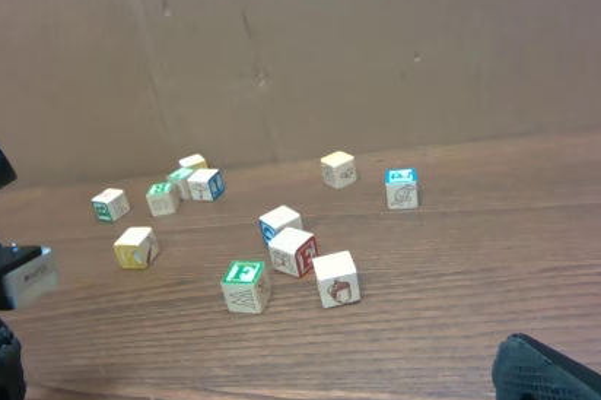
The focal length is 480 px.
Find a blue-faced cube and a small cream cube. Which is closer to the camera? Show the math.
Blue-faced cube: at (398, 177), depth ≈ 47.9 cm
Small cream cube: at (340, 177), depth ≈ 54.6 cm
Compare the depths: 47.9 < 54.6
Closer to the camera: blue-faced cube
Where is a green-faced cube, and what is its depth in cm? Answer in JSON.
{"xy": [110, 202], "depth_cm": 58.2}
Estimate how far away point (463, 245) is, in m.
0.411
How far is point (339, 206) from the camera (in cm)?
51.5
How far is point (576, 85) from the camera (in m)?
0.540
